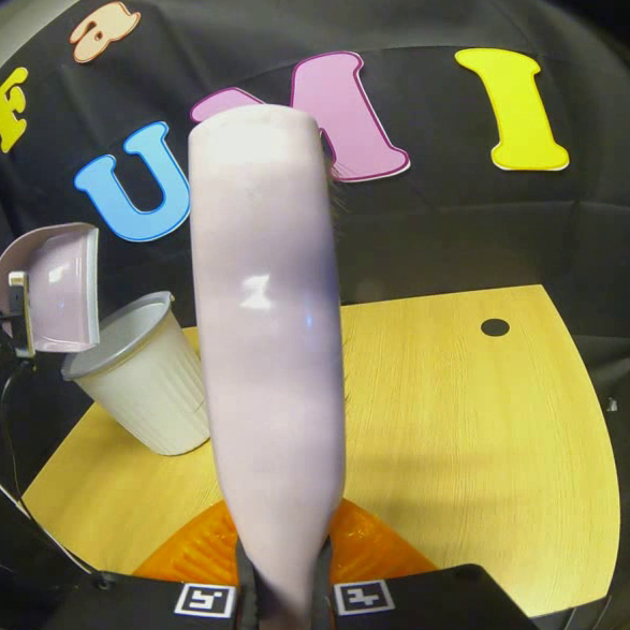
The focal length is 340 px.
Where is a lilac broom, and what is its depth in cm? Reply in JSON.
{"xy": [265, 343], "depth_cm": 8.5}
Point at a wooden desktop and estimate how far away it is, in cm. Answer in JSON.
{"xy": [464, 440], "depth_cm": 38.5}
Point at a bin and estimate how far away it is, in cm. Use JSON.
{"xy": [142, 381], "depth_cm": 48.0}
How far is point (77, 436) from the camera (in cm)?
74.0
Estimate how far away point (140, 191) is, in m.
0.687
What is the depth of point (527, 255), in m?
0.524
